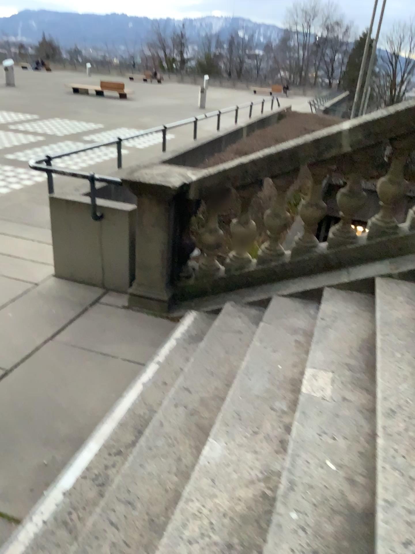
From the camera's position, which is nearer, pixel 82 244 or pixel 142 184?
pixel 142 184

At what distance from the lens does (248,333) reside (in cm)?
318

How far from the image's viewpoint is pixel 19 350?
3262mm

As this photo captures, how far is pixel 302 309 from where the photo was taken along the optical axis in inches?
129

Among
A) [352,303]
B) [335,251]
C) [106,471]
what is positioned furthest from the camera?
[335,251]

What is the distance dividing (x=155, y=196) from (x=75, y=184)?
2.86ft

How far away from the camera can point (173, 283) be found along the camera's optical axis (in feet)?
12.9

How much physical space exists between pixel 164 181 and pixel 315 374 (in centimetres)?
193

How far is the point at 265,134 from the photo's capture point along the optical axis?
3.47 metres

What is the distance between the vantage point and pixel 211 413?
7.94 ft

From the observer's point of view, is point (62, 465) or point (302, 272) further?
point (302, 272)

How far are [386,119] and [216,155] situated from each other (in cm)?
126

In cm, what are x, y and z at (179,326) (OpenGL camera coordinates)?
(-21, -43, -357)

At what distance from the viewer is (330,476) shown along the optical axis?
1755 mm

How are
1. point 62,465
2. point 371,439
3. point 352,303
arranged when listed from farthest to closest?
point 352,303 → point 62,465 → point 371,439

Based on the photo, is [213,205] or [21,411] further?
[213,205]

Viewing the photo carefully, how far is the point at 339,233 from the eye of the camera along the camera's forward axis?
3430 mm

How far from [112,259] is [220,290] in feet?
3.34

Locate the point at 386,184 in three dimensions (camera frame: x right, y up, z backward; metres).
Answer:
(1.25, 0.60, -3.19)

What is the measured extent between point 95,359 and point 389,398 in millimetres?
2017

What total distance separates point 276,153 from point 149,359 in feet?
5.63

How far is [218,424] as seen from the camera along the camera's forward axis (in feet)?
7.15

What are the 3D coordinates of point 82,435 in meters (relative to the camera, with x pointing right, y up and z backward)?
(-0.69, -0.91, -2.57)
